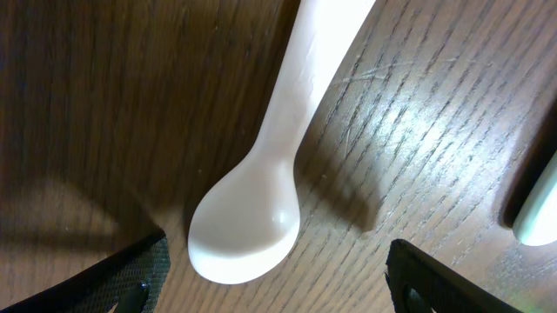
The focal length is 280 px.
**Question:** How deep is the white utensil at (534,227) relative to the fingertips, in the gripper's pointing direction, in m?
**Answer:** 0.012 m from the fingertips.

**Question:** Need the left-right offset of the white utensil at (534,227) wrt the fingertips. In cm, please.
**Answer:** It comes to 9.6 cm to the right.

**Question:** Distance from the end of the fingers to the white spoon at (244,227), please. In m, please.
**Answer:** About 0.017 m from the white spoon at (244,227).

